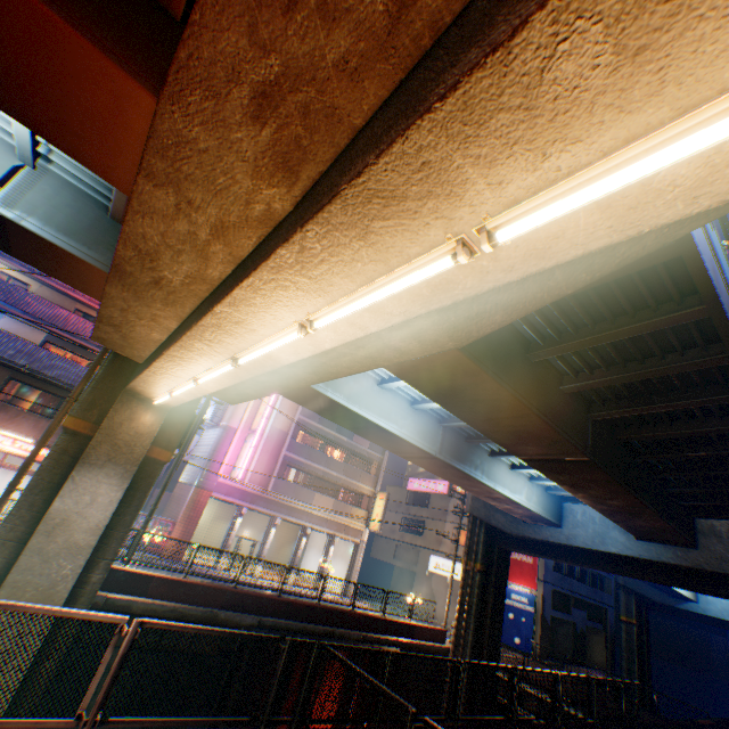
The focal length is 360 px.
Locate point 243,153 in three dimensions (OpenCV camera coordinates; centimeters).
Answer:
(-116, -202, 348)

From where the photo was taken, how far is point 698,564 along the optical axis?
48.9 ft

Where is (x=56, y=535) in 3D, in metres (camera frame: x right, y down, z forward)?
(-8.59, 4.78, 10.16)

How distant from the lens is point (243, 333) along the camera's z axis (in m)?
5.51

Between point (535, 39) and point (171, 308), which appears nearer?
point (535, 39)

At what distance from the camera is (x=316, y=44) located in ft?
9.18

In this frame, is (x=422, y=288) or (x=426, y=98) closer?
(x=426, y=98)

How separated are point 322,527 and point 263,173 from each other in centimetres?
3081

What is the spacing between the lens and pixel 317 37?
2760 mm

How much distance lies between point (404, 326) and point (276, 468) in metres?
25.5

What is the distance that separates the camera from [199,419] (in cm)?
1633

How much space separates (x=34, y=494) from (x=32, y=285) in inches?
843

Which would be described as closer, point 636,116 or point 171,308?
point 636,116

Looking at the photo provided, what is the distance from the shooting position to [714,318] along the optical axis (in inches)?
257

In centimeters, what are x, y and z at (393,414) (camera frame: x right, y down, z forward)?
(104, 178, 1309)

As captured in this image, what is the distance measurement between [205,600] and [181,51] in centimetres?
1756

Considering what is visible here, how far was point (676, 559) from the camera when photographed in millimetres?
15445

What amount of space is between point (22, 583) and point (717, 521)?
24254 millimetres

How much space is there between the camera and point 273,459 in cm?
2850

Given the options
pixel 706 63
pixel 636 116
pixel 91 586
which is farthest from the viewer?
pixel 91 586

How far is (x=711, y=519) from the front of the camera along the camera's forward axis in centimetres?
1524

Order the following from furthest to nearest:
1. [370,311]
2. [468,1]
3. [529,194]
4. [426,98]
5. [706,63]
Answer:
[370,311] → [468,1] → [529,194] → [426,98] → [706,63]

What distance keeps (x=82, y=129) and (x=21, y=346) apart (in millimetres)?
21891
